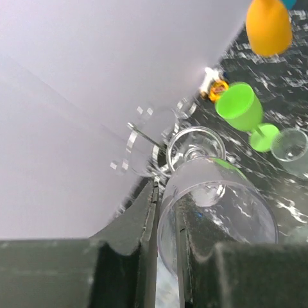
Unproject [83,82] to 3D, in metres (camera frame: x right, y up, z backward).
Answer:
(-0.173, 0.175, -0.700)

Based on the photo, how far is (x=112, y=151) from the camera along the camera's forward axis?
32.06 inches

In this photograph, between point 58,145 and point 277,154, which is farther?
point 58,145

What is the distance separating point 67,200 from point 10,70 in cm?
37.0

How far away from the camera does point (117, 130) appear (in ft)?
2.614

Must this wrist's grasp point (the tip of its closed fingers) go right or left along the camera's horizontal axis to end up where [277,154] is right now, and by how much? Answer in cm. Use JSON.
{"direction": "right", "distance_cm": 22.8}

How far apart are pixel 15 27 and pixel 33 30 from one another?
0.107 ft

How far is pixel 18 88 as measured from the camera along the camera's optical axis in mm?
630

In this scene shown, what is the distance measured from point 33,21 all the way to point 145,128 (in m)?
0.390

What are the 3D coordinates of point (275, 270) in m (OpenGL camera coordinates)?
(0.014, -0.013, -0.031)

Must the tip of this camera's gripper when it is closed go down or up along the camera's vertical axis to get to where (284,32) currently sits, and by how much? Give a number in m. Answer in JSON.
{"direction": "up", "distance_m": 0.244}

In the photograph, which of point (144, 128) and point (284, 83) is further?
point (144, 128)

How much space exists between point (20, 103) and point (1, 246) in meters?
0.681

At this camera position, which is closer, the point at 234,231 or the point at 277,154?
the point at 234,231

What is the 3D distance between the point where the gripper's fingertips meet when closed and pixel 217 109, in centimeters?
45.9

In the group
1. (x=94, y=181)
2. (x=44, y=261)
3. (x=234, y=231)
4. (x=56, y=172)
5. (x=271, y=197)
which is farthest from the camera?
(x=94, y=181)

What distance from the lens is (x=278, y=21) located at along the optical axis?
1.573ft

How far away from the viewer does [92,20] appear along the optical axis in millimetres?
655

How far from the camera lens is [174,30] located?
0.776m

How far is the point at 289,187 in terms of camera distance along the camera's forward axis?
57.2 cm

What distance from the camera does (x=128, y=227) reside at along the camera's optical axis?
88mm

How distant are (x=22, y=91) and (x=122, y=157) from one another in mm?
320

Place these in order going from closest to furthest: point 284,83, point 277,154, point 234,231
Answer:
1. point 234,231
2. point 277,154
3. point 284,83

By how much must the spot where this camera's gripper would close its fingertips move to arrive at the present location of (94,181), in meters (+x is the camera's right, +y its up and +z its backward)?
(-0.180, -0.062, -0.669)

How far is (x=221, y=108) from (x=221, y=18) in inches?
16.62

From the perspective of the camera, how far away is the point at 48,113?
68.2 centimetres

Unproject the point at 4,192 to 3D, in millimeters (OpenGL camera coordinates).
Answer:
(-364, -93, -695)
